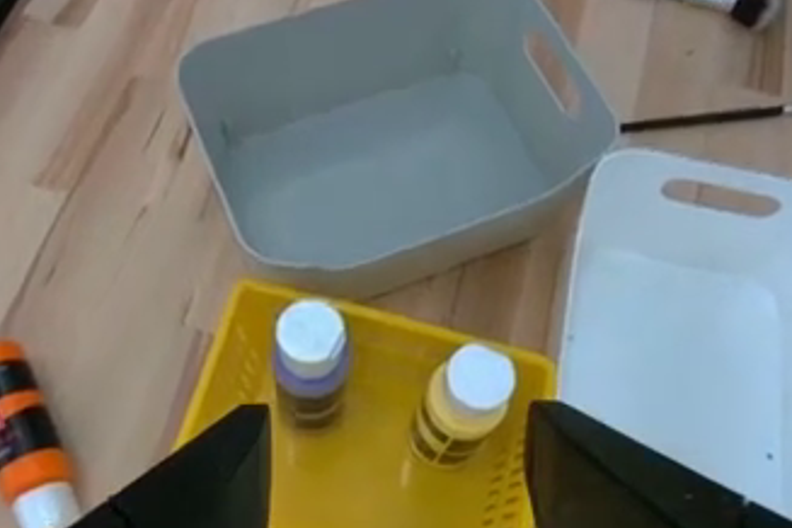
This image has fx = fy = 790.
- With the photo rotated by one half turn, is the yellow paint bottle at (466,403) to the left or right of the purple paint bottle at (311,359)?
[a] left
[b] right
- a
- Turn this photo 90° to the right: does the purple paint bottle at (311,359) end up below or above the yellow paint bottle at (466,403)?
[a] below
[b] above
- b
